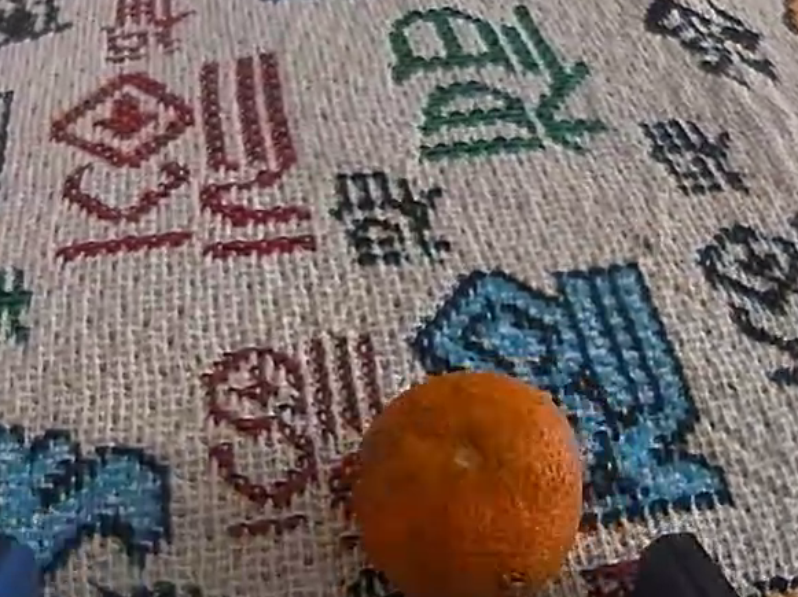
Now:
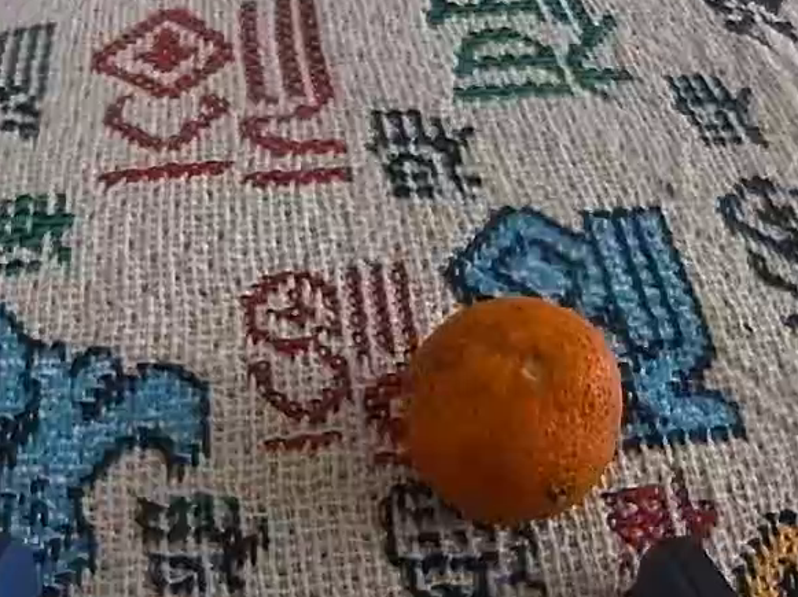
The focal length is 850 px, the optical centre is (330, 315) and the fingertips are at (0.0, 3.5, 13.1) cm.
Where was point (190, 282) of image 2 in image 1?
[149, 360]
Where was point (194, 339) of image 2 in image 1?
[154, 421]
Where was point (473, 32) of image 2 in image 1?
[440, 87]
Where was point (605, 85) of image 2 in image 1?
[577, 137]
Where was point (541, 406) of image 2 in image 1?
[476, 492]
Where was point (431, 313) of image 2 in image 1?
[399, 387]
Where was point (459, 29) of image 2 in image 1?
[426, 84]
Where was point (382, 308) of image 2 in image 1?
[348, 383]
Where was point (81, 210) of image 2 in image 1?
[39, 287]
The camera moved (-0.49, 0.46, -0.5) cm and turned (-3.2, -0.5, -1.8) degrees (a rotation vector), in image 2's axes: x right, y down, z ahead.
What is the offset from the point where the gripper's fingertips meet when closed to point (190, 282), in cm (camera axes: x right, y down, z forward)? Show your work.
In image 1: (149, 360)
Lens distortion: small
Without the rotation = (149, 360) rotated by (3.2, 0.5, 1.8) degrees = (156, 307)
Parallax in x = 156 - 190 = -34 px
Pixels from centre = 156 - 330 = -174 px
Depth = (focal length · move right - pixels from centre · move ahead) / parallax = (850 · (-0.49) - (-174) · (-0.5)) / (-34) = (-416.5 - 87) / (-34) = -503.5 / (-34) = 14.8 cm
Right of the camera = (x - centre x) · depth / focal length = (190 - 330) · 14.8 / 850 = -2.4 cm
Down from the camera = (y - centre y) · depth / focal length = (282 - 315) · 14.8 / 850 = -0.6 cm
Offset = (right, down, depth) - fingertips = (-2.4, -0.6, 14.8) - (0.0, 3.5, 13.1) = (-2.4, -4.1, 1.7) cm
Would closing now pinch that exact spot? no
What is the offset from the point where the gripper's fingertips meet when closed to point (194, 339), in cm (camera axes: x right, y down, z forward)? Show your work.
In image 1: (154, 421)
Lens distortion: small
Without the rotation = (154, 421) rotated by (3.2, 0.5, 1.8) degrees = (160, 368)
Parallax in x = 160 - 194 = -34 px
Pixels from centre = 160 - 330 = -170 px
Depth = (focal length · move right - pixels from centre · move ahead) / parallax = (850 · (-0.49) - (-170) · (-0.5)) / (-34) = (-416.5 - 85) / (-34) = -501.5 / (-34) = 14.8 cm
Right of the camera = (x - centre x) · depth / focal length = (194 - 330) · 14.8 / 850 = -2.4 cm
Down from the camera = (y - centre y) · depth / focal length = (339 - 315) · 14.8 / 850 = 0.4 cm
Offset = (right, down, depth) - fingertips = (-2.4, 0.4, 14.8) - (0.0, 3.5, 13.1) = (-2.4, -3.1, 1.7) cm
Would closing now pinch that exact spot? no
